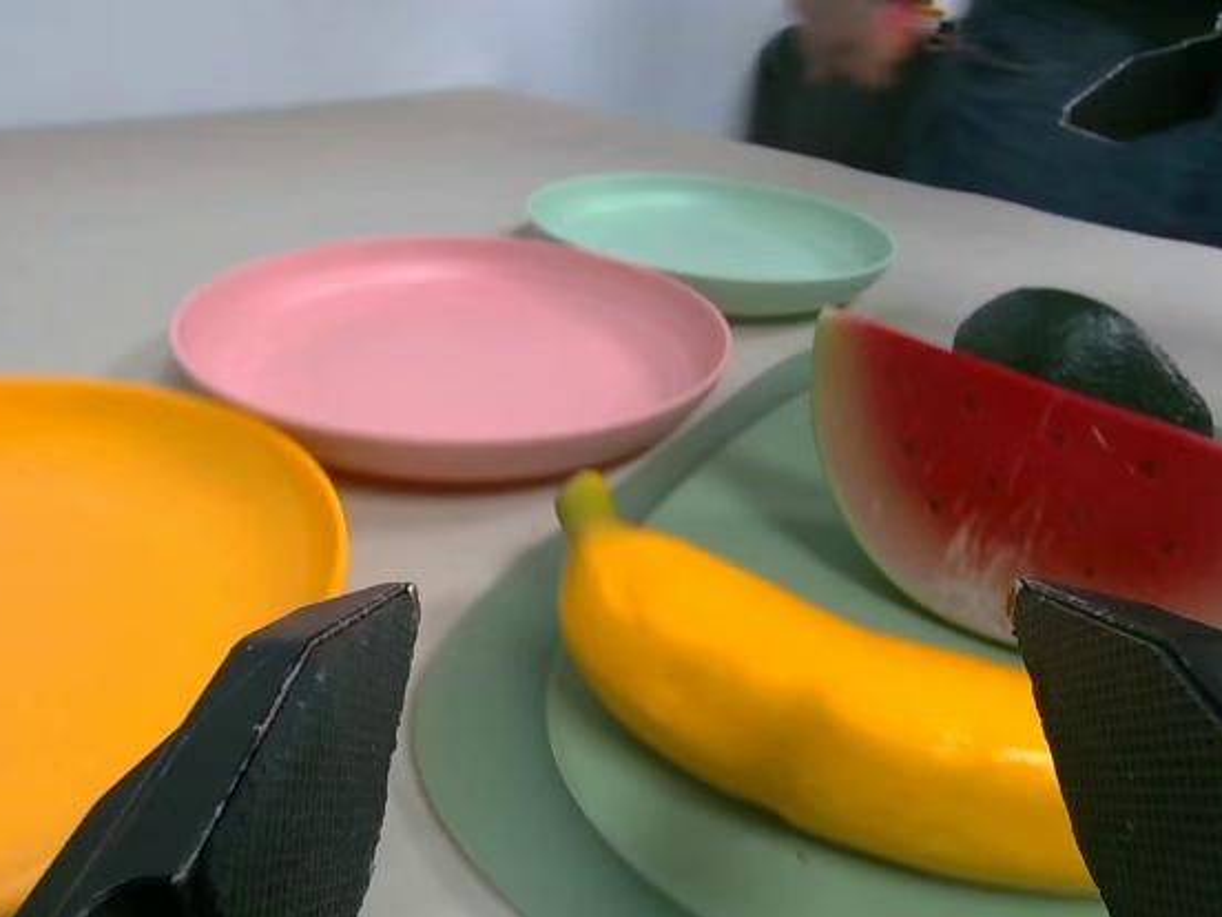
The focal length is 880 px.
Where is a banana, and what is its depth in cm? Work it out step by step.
Location: (815, 709)
Opposite edges: (772, 813), (856, 628)
Size in pixels = √((856 - 772)² + (813 - 628)²) = 203 px
Real size ≈ 3.7 cm
Distance = focal length · real size / size in pixels = 880 · 3.7 / 203 = 16.0 cm
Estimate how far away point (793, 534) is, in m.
0.247
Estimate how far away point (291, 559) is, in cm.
21.1
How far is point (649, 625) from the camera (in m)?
0.161
